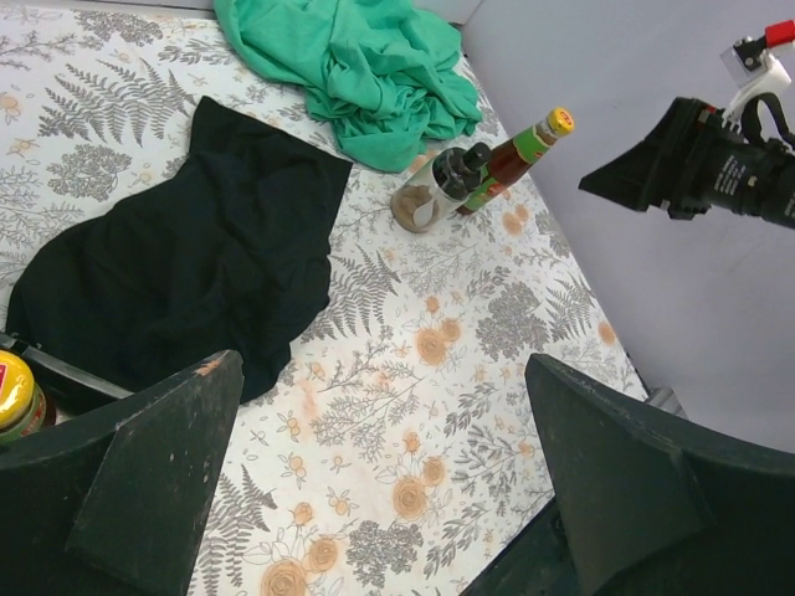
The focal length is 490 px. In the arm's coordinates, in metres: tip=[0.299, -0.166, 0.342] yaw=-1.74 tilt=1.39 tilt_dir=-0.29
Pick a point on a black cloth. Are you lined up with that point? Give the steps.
Black cloth: at (205, 263)
Spot straight below the gripper: (173, 478)
Gap right in the picture ~ -0.020 m (as if seen from straight overhead; perspective puts the point's pixel right of the landing spot)
Gap up in the picture ~ 0.156 m
Picture right, in the arm's axes = (cos(yaw), sin(yaw)) = (cos(-1.74), sin(-1.74)) = (-0.168, -0.986)
Picture up, in the arm's axes = (-sin(yaw), cos(yaw)) = (0.986, -0.168)
Move = gap right * picture right + gap up * picture up = -0.020 * (-0.168, -0.986) + 0.156 * (0.986, -0.168) = (0.157, -0.006) m
New position = tip + move = (0.299, -0.166) + (0.157, -0.006) = (0.456, -0.172) m
Length of the move = sqrt(0.157**2 + (-0.006)**2) = 0.157 m
Lined up (within 0.02 m)? 0.157 >= 0.02, so no
